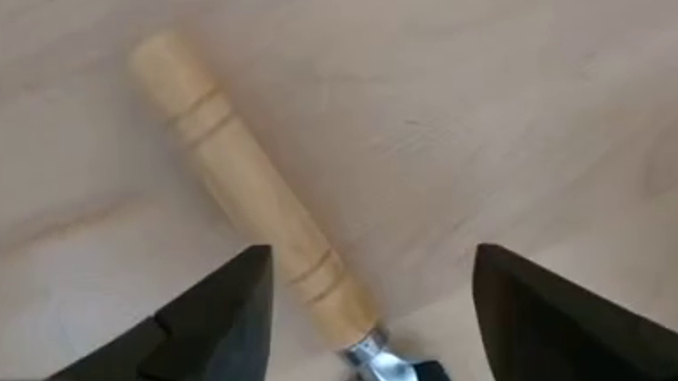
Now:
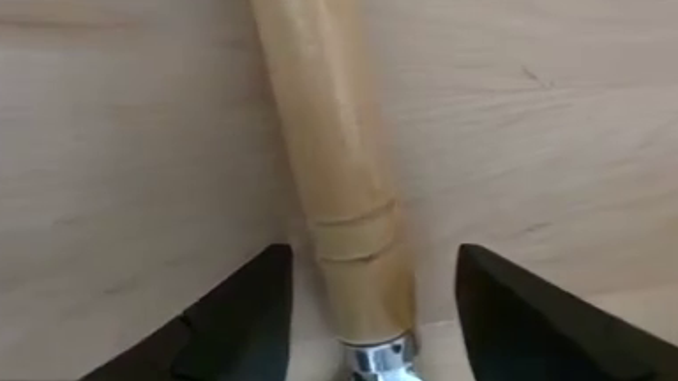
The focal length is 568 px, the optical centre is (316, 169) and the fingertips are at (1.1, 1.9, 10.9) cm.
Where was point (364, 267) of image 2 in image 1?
[321, 304]
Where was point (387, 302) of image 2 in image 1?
[345, 316]
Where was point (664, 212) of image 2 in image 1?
[566, 175]
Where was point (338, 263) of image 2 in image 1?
[306, 305]
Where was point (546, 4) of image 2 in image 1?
[405, 69]
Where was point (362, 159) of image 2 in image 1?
[294, 239]
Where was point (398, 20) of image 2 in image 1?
[301, 124]
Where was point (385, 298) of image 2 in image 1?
[344, 314]
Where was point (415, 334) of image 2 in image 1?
[382, 330]
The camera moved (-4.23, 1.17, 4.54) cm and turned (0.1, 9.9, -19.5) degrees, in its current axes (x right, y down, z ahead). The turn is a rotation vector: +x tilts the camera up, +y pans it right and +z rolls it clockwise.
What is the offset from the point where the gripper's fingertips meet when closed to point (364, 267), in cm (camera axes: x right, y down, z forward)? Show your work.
In image 1: (321, 304)
Lens distortion: small
With the camera's turn undone = (321, 304) rotated by (-0.1, -9.9, 19.5) degrees = (177, 285)
Disparity in x = 177 - 364 = -187 px
Pixels from centre = 177 - 316 = -139 px
Depth = (focal length · move right - pixels from centre · move ahead) / disparity = (568 · (-4.23) - (-139) · 4.54) / (-187) = (-2402.64 - (-631.06)) / (-187) = -1771.58 / (-187) = 9.5 cm
Right of the camera = (x - centre x) · depth / focal length = (364 - 316) · 9.5 / 568 = 0.8 cm
Down from the camera = (y - centre y) · depth / focal length = (267 - 169) · 9.5 / 568 = 1.6 cm
Offset = (right, down, depth) - fingertips = (0.8, 1.6, 9.5) - (1.1, 1.9, 10.9) = (-0.3, -0.3, -1.4) cm
Between the fingers? yes
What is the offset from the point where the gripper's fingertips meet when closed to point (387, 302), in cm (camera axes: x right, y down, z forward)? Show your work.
In image 1: (345, 316)
Lens distortion: small
With the camera's turn undone = (345, 316) rotated by (-0.1, -9.9, 19.5) degrees = (196, 304)
Disparity in x = 196 - 387 = -191 px
Pixels from centre = 196 - 316 = -120 px
Depth = (focal length · move right - pixels from centre · move ahead) / disparity = (568 · (-4.23) - (-120) · 4.54) / (-191) = (-2402.64 - (-544.8)) / (-191) = -1857.84 / (-191) = 9.7 cm
Right of the camera = (x - centre x) · depth / focal length = (387 - 316) · 9.7 / 568 = 1.2 cm
Down from the camera = (y - centre y) · depth / focal length = (302 - 169) · 9.7 / 568 = 2.3 cm
Offset = (right, down, depth) - fingertips = (1.2, 2.3, 9.7) - (1.1, 1.9, 10.9) = (0.1, 0.4, -1.2) cm
Between the fingers? yes
